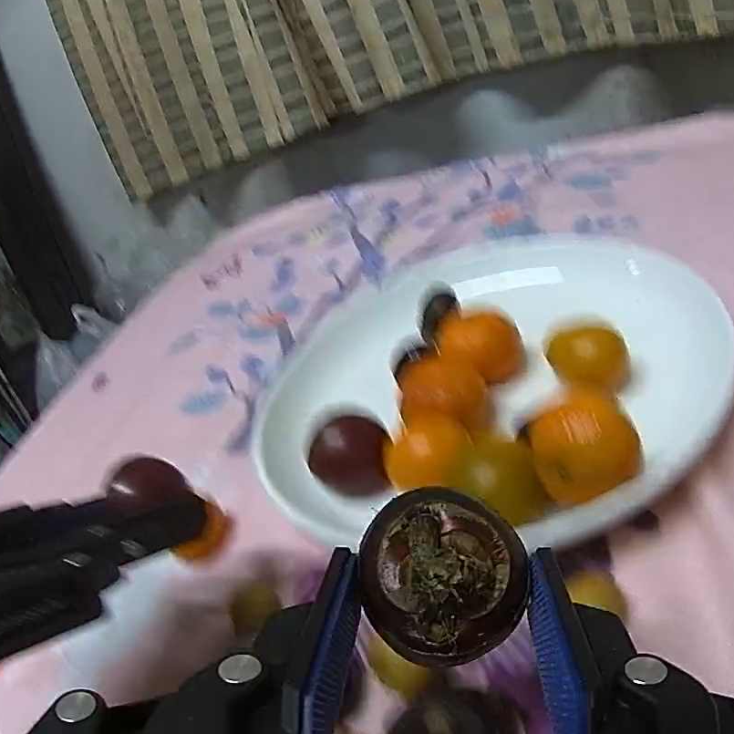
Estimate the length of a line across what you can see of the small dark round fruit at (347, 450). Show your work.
Physical size ≈ 3.7 cm
Edges: (347, 415), (347, 494)
Size in pixels = 494 - 415 = 79 px
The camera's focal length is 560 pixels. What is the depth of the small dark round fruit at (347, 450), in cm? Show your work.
Depth = focal length × physical size / size in pixels = 560 × 3.7 / 79 = 26.2 cm
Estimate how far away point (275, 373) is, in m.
0.42
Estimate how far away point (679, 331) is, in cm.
27.9
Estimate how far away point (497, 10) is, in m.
0.75
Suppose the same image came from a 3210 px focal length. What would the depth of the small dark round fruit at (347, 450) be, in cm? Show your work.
Depth = focal length × physical size / size in pixels = 3210 × 3.7 / 79 = 150.3 cm
